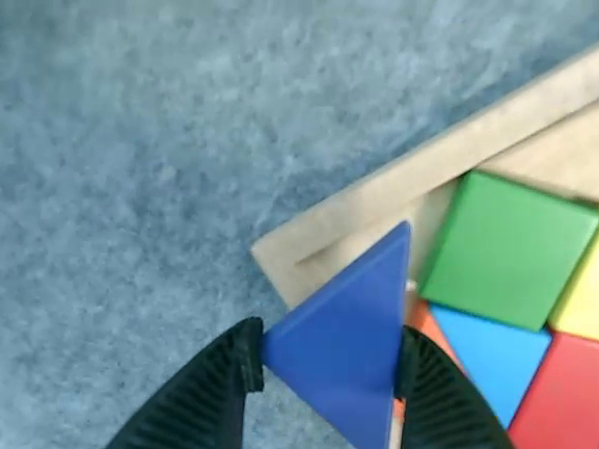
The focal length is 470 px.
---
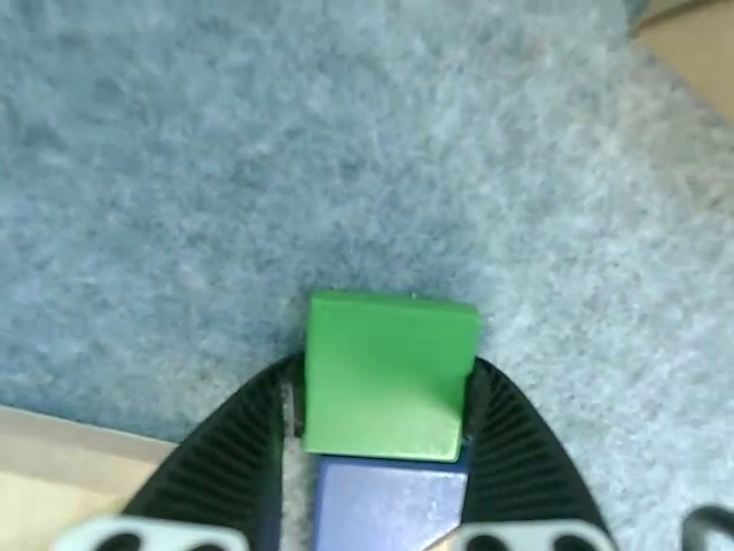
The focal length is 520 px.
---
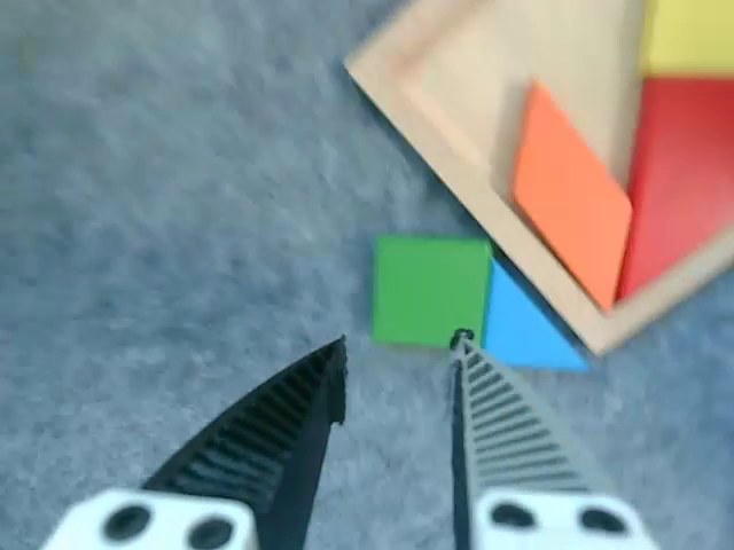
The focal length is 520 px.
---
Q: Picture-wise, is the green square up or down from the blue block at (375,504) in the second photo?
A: up
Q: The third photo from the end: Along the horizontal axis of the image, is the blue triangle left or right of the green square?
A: left
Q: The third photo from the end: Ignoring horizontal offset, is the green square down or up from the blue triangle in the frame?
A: up
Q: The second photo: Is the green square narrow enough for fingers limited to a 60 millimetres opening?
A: yes
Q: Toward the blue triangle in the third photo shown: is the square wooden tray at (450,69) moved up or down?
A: down
